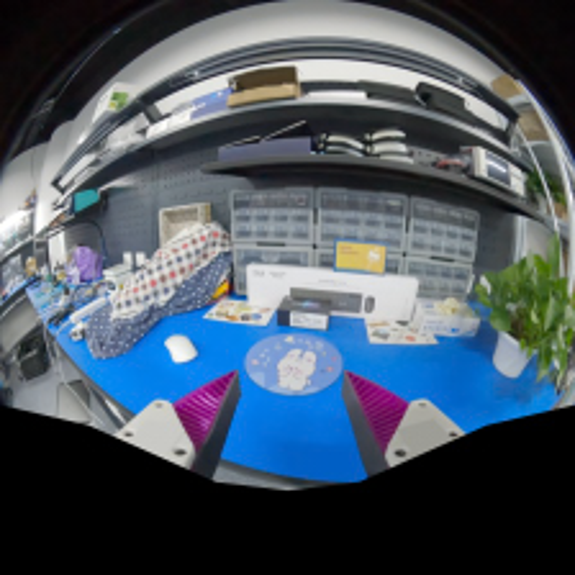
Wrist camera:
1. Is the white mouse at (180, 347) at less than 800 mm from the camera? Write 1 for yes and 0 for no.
1
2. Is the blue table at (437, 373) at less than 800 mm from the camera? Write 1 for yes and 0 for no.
1
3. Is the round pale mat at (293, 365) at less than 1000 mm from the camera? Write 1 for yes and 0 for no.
1
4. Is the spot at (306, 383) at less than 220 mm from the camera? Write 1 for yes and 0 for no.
0
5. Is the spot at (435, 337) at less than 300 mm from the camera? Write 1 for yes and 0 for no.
0
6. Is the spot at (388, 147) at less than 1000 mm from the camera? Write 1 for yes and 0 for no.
1
